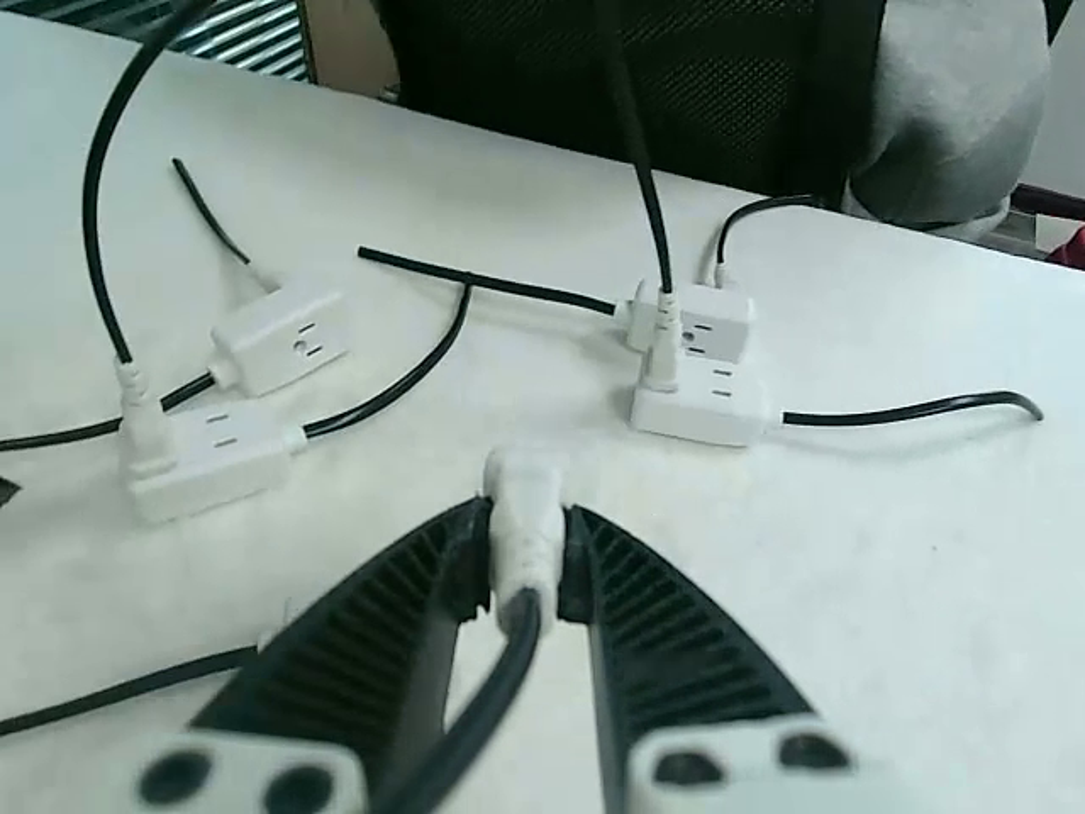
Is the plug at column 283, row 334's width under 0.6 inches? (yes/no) No.
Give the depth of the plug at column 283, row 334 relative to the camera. Somewhere near 27.8 centimetres.
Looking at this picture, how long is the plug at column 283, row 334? close to 5.4 centimetres
